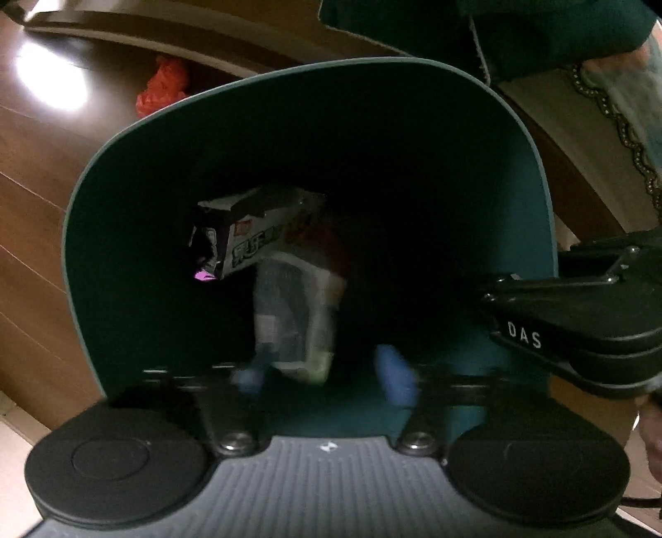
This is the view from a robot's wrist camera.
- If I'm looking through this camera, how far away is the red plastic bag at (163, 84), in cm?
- Somewhere near 42.7 centimetres.
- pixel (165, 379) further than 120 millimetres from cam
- Nope
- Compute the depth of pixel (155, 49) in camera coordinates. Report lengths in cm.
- About 43.1 centimetres.
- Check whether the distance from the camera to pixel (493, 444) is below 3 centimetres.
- Nope
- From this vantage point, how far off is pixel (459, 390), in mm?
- Maybe 88 millimetres.
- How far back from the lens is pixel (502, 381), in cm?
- 9.0 centimetres or so.
